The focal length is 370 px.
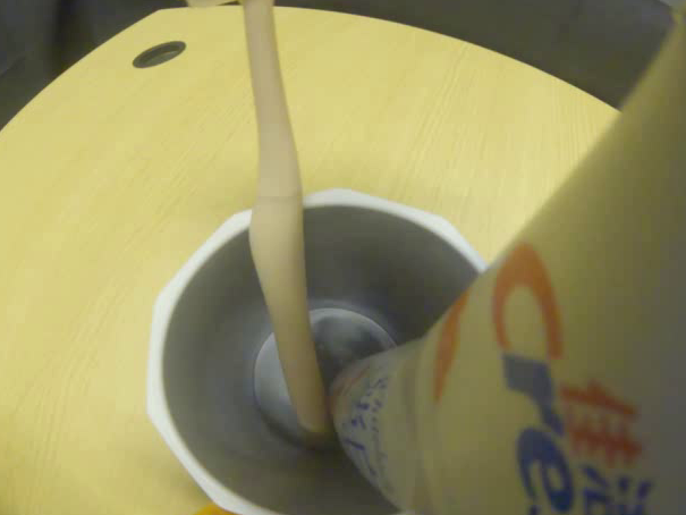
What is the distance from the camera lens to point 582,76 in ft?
1.034

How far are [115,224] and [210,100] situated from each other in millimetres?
118

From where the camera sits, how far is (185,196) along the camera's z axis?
0.602 feet

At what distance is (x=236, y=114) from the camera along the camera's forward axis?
0.703 ft

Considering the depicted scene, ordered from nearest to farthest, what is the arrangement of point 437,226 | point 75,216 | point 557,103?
point 437,226 < point 75,216 < point 557,103

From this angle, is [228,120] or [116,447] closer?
[116,447]

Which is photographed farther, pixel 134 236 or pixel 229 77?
pixel 229 77

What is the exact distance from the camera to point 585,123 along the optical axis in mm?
259

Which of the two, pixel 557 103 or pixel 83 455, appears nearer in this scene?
pixel 83 455

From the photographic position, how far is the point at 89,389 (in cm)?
13.5

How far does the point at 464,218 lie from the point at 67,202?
240 mm

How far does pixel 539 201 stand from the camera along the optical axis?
0.203 metres

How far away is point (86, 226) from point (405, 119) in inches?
8.25

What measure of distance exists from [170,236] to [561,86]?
38.5 centimetres

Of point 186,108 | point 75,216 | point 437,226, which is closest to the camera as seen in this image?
point 437,226

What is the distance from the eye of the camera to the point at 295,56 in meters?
0.253

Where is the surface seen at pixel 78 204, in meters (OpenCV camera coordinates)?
(-0.162, -0.044, 0.180)

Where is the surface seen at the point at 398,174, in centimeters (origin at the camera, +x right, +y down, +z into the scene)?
(3.1, -5.4, 19.8)

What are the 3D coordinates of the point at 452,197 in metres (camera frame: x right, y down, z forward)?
(0.061, -0.039, 0.195)

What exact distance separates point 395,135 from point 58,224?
0.713 ft

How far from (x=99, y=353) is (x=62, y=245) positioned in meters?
0.081

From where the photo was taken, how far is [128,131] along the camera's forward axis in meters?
0.208

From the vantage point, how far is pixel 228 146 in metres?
0.200
